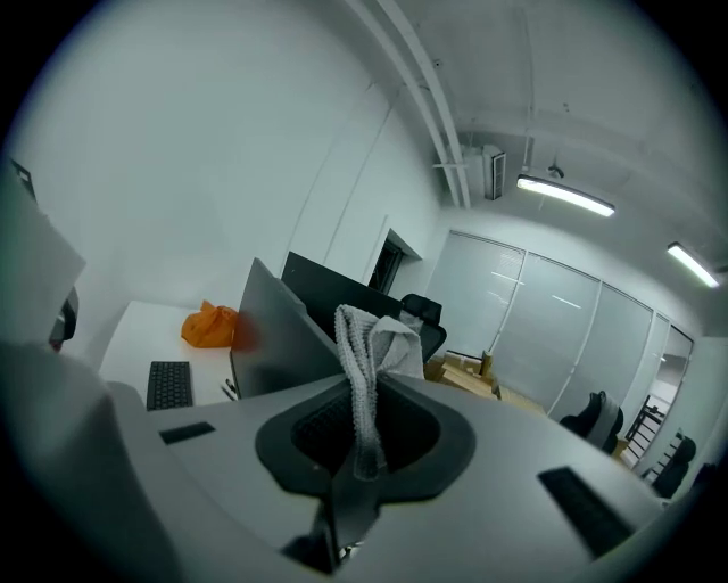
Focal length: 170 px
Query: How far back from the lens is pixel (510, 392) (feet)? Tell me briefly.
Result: The camera sees pixel (510, 392) at a depth of 5 ft.
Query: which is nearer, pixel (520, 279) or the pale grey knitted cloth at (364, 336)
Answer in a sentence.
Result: Weighing pixel (520, 279) against the pale grey knitted cloth at (364, 336) for camera distance, the nearer is the pale grey knitted cloth at (364, 336).
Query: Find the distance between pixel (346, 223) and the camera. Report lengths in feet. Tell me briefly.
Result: The range from the camera to pixel (346, 223) is 4 ft.
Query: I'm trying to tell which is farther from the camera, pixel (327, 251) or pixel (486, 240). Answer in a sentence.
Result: Of pixel (327, 251) and pixel (486, 240), the one sitting further away is pixel (486, 240).
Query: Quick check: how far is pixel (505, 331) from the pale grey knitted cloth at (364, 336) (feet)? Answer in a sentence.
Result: Between pixel (505, 331) and the pale grey knitted cloth at (364, 336), the distance is 8 ft.
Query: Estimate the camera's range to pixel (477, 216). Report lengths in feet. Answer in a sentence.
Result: In this image, the depth of pixel (477, 216) is roughly 7 ft.
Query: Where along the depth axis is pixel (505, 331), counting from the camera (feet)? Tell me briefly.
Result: The image puts pixel (505, 331) at a depth of 6 ft.
